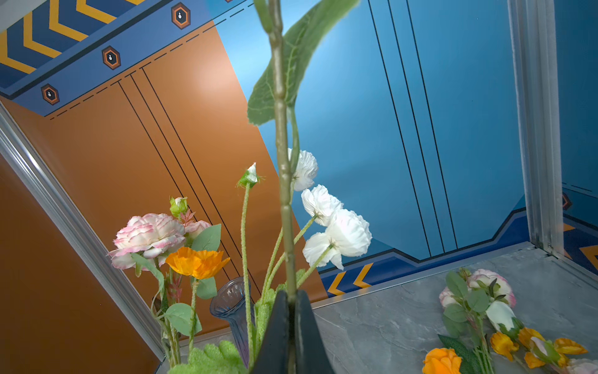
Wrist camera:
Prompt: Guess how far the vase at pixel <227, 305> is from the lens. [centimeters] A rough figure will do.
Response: 47 cm.

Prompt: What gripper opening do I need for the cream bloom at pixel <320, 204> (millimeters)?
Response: 43 mm.

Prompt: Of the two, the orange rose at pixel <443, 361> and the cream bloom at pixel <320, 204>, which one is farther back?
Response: The orange rose.

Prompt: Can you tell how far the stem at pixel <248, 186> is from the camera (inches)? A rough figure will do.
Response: 9 in.

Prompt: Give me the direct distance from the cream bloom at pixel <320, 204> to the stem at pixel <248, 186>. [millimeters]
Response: 81 mm.

